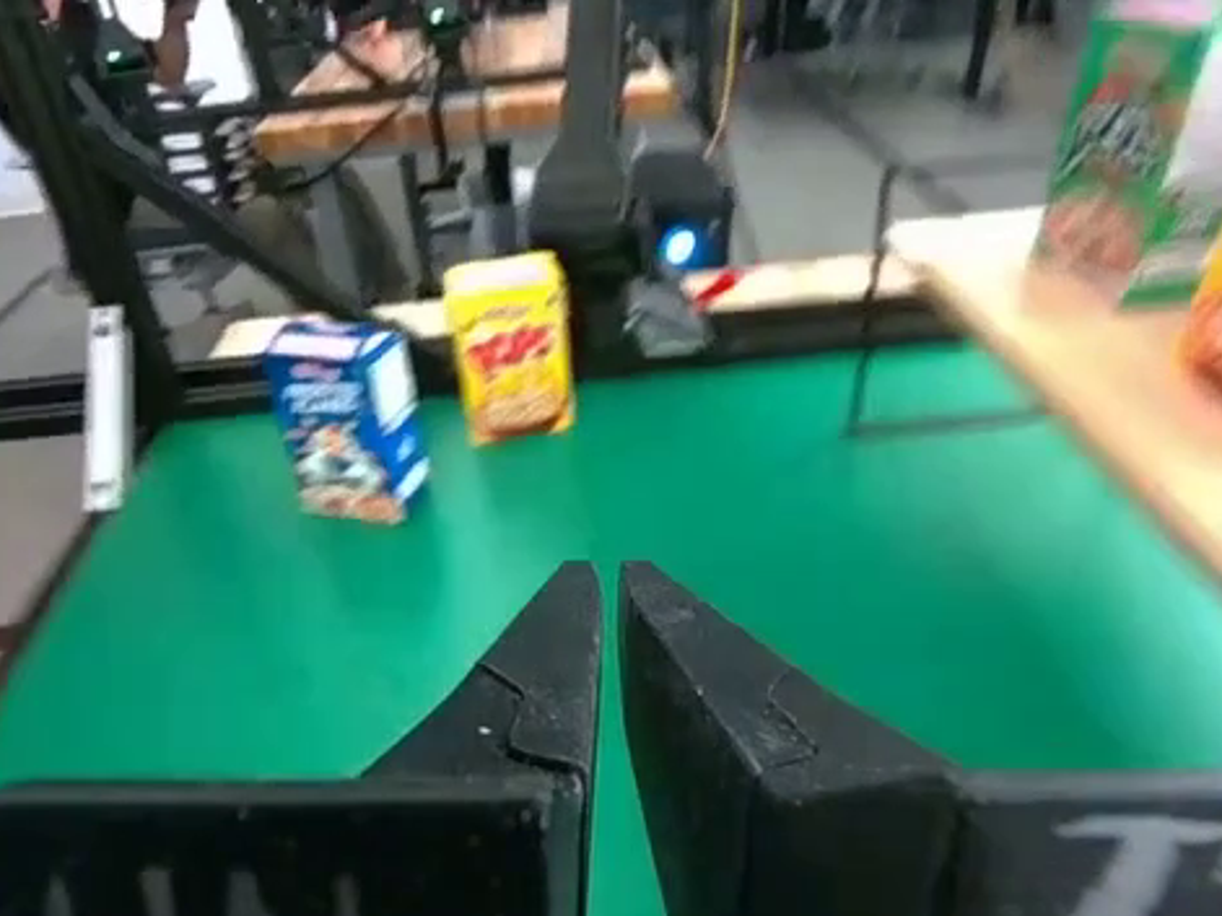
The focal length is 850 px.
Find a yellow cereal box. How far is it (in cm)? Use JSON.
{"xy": [504, 294], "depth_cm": 55.2}
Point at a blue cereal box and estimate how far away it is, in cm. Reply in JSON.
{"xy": [335, 364], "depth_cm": 48.9}
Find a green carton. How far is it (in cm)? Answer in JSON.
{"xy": [1184, 68], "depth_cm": 33.5}
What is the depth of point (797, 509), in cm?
52.3
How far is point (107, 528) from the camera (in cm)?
58.2
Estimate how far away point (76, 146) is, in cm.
57.1
